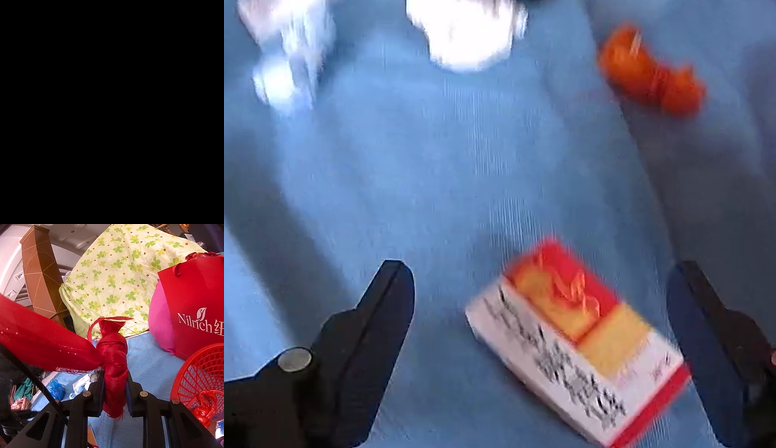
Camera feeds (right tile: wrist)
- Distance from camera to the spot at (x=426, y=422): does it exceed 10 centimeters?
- yep
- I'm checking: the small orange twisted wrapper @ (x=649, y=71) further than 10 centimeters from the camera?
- yep
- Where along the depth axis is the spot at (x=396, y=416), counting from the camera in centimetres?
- about 18.2 centimeters
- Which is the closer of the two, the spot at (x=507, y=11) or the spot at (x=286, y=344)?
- the spot at (x=286, y=344)
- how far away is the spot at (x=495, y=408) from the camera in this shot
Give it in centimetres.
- about 18.9 centimeters
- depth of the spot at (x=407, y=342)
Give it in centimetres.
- about 19.7 centimeters
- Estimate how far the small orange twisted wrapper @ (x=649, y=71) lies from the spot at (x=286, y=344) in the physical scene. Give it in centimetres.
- about 24.8 centimeters
